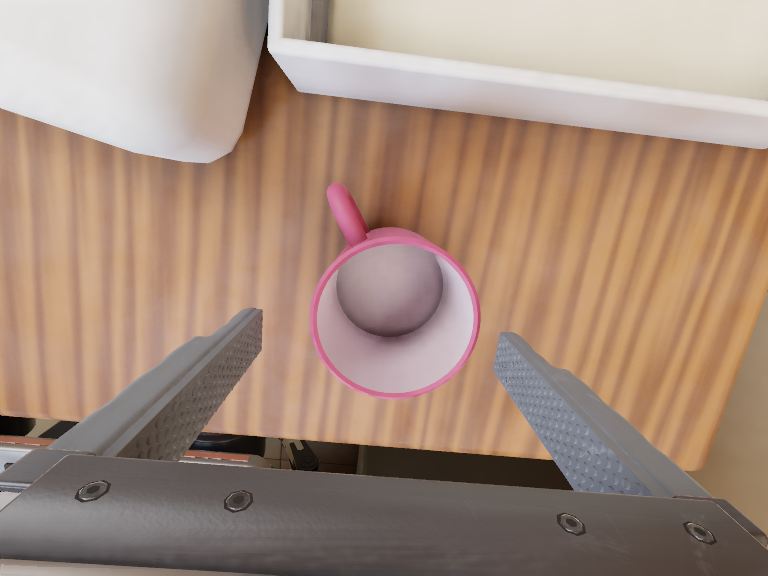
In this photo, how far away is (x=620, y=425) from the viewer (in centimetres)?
12.2

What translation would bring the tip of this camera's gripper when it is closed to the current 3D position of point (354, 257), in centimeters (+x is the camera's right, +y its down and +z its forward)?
(-2.1, -5.2, 7.5)

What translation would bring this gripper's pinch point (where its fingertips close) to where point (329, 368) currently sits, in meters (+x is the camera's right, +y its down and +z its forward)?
(-0.029, 0.016, 0.004)

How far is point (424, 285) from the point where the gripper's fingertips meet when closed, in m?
0.093

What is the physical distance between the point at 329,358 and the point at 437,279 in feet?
0.374

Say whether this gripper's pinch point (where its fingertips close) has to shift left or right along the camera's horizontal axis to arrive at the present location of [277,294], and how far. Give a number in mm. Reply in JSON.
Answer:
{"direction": "left", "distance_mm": 82}

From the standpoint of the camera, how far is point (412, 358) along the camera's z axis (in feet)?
0.834

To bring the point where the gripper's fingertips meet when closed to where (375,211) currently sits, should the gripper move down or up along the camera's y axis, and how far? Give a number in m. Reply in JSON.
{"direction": "up", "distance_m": 0.086}

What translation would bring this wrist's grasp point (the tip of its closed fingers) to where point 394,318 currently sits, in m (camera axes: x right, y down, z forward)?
(0.010, -0.005, 0.087)

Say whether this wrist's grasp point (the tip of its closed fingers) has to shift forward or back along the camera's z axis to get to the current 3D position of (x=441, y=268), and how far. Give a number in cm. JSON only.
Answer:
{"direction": "forward", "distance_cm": 7.3}

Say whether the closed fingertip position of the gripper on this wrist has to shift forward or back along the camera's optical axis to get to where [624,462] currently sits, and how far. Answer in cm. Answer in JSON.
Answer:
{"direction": "back", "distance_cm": 10.2}

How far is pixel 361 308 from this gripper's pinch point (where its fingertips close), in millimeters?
87

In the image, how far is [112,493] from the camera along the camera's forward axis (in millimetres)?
63

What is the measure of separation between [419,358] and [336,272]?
8.4 centimetres

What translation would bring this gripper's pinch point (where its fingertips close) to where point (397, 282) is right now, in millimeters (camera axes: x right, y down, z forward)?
(12, -33, 80)

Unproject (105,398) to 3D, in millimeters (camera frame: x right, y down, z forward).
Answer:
(-231, 92, 311)

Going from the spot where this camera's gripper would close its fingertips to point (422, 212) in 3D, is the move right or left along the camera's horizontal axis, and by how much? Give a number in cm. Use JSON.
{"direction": "right", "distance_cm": 3.0}

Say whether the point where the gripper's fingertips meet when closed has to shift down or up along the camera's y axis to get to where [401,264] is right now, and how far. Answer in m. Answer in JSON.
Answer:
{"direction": "up", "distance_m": 0.047}

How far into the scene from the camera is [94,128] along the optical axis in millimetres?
173

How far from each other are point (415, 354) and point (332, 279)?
0.077 metres
